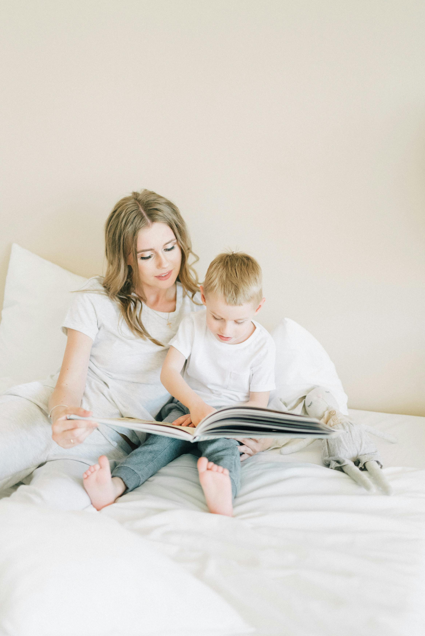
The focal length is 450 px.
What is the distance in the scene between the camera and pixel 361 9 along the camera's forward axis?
1.38m

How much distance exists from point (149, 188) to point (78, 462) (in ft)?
3.30

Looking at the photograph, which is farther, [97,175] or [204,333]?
[97,175]

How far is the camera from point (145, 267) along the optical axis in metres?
1.28

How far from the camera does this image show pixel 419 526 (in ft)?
2.78

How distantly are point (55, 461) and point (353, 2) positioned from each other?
157 centimetres

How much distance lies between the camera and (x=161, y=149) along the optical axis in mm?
1619

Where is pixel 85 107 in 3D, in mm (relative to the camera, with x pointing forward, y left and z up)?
(1670, 474, 785)

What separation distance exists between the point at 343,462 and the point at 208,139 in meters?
1.14

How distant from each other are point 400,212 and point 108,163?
1.05 metres

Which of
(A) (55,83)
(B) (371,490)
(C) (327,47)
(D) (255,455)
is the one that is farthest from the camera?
(A) (55,83)

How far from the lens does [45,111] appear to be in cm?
171

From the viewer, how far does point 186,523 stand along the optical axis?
826 mm

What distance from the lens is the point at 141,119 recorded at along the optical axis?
1.62 metres

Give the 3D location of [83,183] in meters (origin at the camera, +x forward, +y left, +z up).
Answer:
(1.71, 0.49, 0.51)

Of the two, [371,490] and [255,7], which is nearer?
[371,490]

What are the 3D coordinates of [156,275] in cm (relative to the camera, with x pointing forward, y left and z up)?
(128, 16, 12)

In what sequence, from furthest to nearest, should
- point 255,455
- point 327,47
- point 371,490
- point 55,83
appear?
point 55,83 > point 327,47 > point 255,455 > point 371,490

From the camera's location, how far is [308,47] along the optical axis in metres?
1.43

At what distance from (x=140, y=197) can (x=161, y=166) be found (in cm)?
39

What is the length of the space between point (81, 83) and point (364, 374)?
1.48 m

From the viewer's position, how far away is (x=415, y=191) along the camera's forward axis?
142 cm

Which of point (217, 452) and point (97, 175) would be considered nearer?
point (217, 452)
